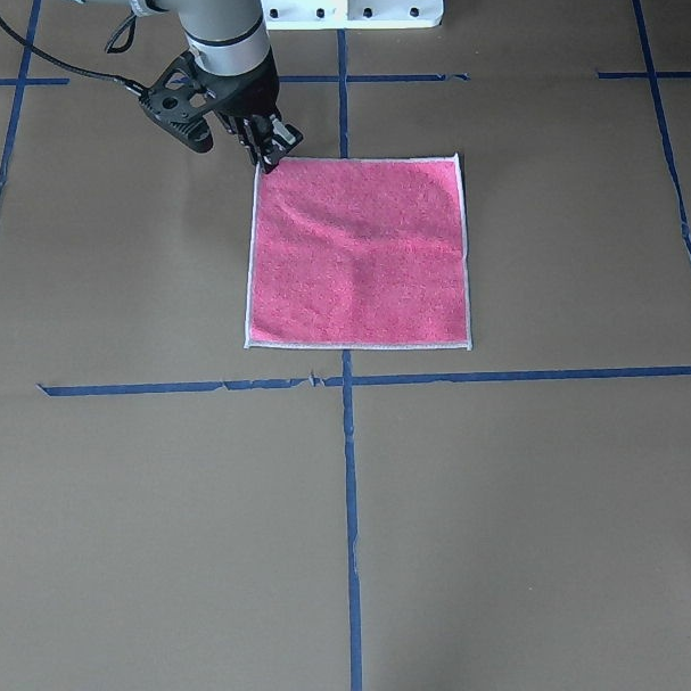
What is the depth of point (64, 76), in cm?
97.7
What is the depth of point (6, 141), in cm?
93.3
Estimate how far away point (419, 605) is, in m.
0.75
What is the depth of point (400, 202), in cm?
92.4
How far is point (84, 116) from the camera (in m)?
0.96
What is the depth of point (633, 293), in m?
0.89
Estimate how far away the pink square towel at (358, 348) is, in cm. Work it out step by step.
Edge pixels: (246, 348), (471, 348)
True size ≈ 24.3 cm
Apparent size = 471 - 246 = 225 px
Focal length ≈ 790 px
Distance = focal length × true size / apparent size = 790 × 24.3 / 225 = 85.3 cm
